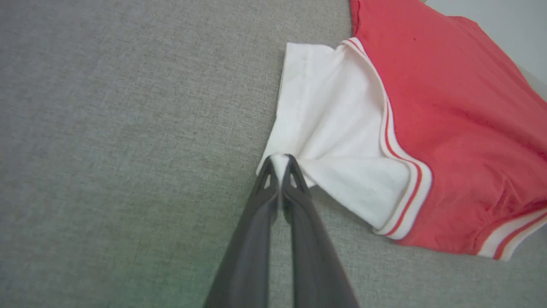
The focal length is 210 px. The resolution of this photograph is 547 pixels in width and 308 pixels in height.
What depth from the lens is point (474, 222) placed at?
14.0 cm

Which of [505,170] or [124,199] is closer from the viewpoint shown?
[124,199]

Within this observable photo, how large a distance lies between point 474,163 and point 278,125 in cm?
15.7

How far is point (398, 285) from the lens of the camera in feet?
0.39

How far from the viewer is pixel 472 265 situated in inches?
5.43

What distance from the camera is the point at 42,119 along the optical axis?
9.7 centimetres

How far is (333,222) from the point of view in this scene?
12.0cm

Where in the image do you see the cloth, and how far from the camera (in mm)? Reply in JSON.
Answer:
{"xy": [338, 141], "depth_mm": 129}

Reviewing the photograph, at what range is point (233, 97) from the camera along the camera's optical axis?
0.13 metres

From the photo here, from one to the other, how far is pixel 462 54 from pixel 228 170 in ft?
0.92

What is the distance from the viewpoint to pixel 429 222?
0.13 metres

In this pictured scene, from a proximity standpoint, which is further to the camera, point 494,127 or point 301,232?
point 494,127

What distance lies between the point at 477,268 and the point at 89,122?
0.26 m

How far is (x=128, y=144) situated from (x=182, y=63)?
5.8 cm

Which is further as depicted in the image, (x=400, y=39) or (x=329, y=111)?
(x=400, y=39)

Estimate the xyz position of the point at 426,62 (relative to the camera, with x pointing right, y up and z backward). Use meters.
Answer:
(0.147, 0.080, -0.194)

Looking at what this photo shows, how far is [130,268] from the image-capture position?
0.293 feet

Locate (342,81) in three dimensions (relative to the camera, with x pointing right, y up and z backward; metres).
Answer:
(0.051, 0.046, -0.149)
